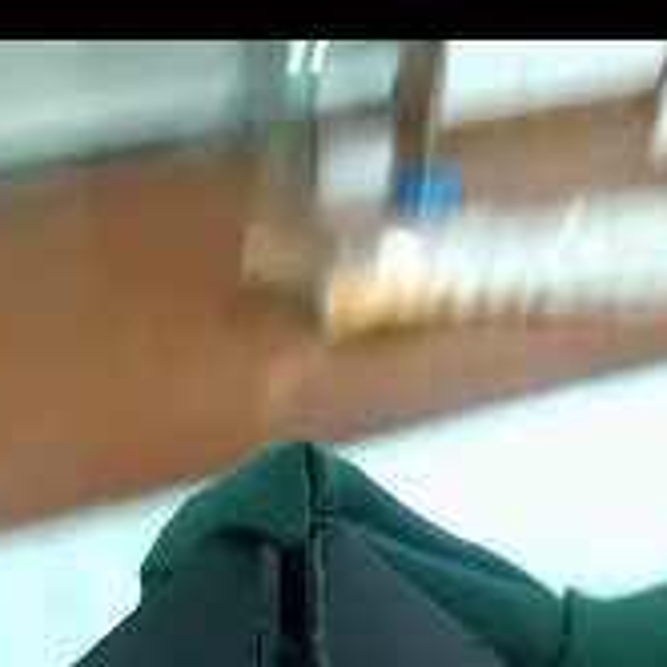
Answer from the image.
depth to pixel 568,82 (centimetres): 176
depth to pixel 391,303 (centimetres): 115
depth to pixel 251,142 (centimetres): 145
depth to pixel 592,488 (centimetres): 93
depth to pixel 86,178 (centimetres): 135
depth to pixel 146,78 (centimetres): 152
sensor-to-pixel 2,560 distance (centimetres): 83
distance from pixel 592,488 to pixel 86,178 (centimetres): 81
